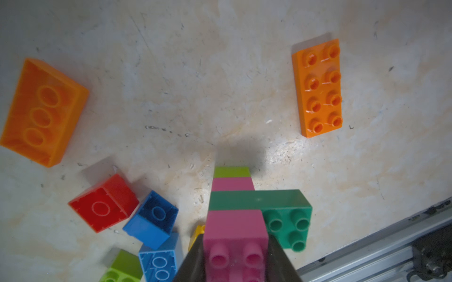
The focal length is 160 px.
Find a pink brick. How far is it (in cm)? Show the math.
Location: (236, 235)
Endpoints: (203, 245), (267, 245)
Size in the image = 267 - 203 = 64 px
True size ~ 3.0 cm
Depth = focal length * true size / size in the image = 160 * 3.0 / 64 = 7.5 cm
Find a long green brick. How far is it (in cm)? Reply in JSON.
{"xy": [286, 209], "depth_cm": 9.1}
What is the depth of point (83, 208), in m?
0.120
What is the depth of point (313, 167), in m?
0.149
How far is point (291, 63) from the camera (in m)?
0.118
